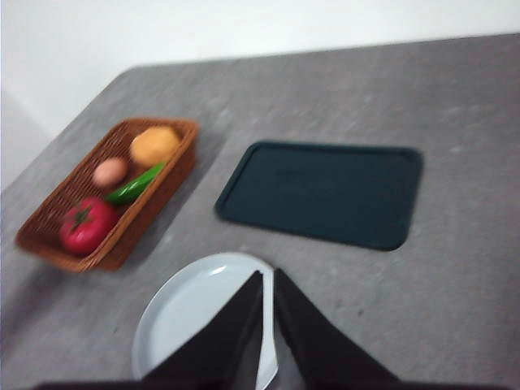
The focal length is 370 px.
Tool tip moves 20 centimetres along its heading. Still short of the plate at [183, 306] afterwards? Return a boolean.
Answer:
true
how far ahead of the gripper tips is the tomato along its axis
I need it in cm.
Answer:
34.2 centimetres
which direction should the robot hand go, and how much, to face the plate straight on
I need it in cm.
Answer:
10.2 centimetres to the left, 21.8 centimetres down
